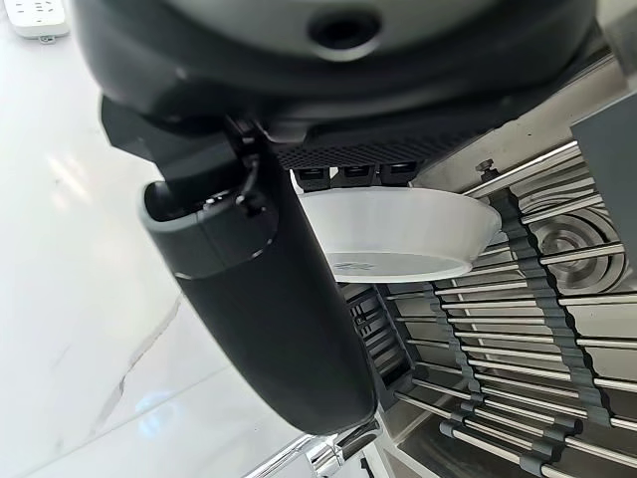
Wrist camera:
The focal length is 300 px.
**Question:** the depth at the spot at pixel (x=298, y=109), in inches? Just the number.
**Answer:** 2.0

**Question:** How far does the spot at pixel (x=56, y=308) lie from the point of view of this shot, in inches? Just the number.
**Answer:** 14.8

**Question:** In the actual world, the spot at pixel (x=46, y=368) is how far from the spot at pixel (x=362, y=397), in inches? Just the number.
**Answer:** 18.0

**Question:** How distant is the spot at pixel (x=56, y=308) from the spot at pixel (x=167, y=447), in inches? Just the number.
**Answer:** 9.0

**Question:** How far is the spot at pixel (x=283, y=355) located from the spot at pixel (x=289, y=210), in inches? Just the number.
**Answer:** 1.3

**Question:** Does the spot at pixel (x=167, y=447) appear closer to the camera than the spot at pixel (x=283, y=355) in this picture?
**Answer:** no

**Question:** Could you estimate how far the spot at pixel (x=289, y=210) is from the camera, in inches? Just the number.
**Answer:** 2.4

